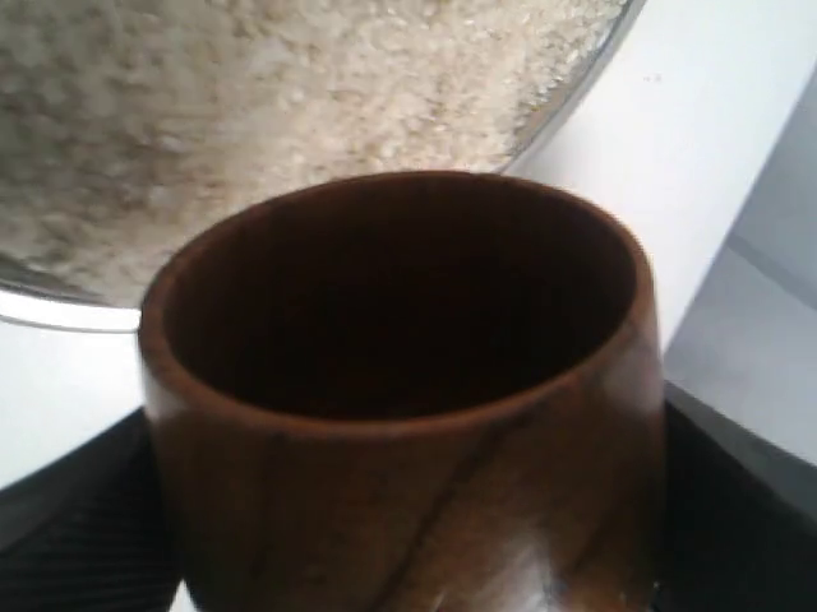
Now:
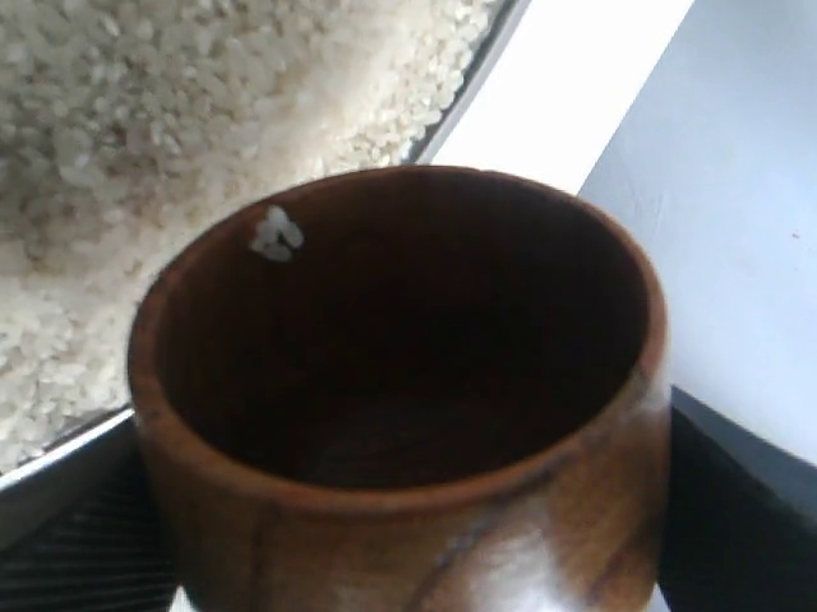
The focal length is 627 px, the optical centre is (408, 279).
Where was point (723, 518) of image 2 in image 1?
on the gripper
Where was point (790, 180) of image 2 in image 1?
out of view
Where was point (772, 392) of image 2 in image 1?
out of view
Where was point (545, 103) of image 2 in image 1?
[723, 44]
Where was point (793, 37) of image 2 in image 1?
out of view
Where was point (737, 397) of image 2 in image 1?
out of view
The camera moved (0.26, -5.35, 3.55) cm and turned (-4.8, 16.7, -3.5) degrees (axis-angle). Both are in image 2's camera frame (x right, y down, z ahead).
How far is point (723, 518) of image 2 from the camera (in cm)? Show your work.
Match in image 1: it moves with the camera, so can't triangulate
Estimated depth ≈ 8.1 cm
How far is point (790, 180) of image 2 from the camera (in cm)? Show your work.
Match in image 1: out of view, so can't triangulate
Estimated depth ≈ 57.0 cm
